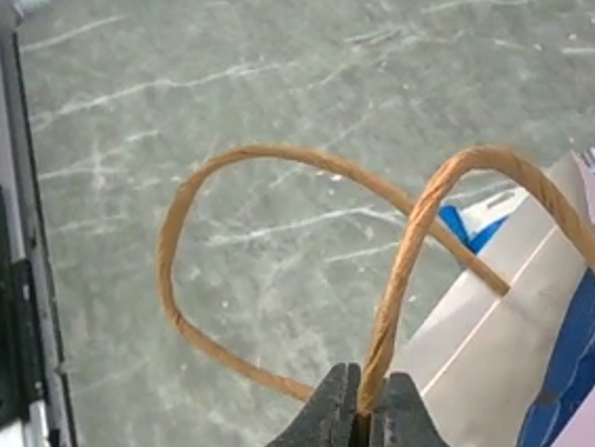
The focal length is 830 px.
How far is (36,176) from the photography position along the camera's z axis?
64.6cm

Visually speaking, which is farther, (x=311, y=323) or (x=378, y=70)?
(x=378, y=70)

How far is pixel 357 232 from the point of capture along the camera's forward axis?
48.7 centimetres

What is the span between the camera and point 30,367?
0.554 meters

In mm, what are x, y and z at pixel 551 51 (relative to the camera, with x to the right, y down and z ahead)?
(149, -101, 481)

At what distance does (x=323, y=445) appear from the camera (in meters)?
0.104

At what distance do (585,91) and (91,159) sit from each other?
0.352 metres

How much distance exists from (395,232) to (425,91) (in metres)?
0.096

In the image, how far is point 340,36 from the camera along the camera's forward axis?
56.6 centimetres

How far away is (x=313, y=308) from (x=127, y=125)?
229 millimetres

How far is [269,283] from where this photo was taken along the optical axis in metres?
0.500

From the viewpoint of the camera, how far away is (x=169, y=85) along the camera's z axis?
0.623 m

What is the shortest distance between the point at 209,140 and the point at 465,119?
0.595ft

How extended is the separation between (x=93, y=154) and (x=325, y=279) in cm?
23.1

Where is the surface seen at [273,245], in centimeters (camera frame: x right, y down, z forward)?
(-1.4, 1.4, 51.2)

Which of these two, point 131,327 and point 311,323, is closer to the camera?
point 311,323

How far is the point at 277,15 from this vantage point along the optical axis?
1.981 feet

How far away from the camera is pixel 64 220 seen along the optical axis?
2.003 ft

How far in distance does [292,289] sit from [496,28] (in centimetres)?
20.3

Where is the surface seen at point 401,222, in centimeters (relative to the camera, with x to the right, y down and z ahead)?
(6.1, 0.0, 47.6)
